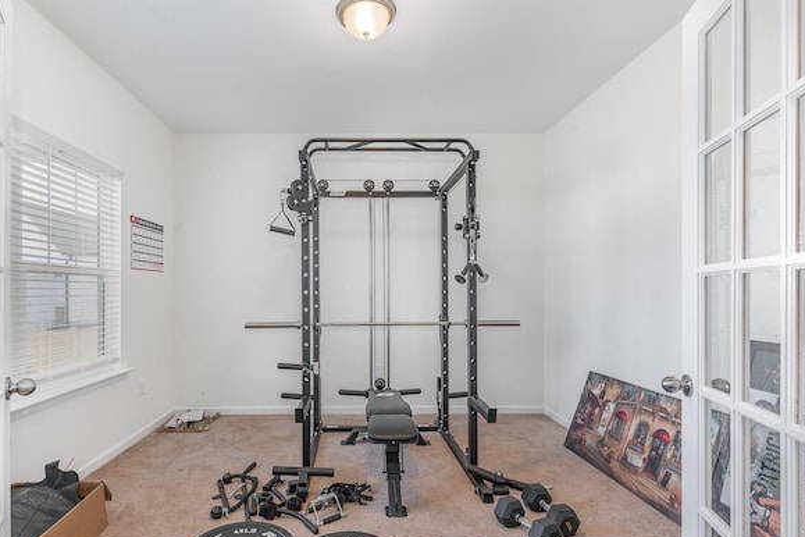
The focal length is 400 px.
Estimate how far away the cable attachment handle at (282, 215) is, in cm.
266.2
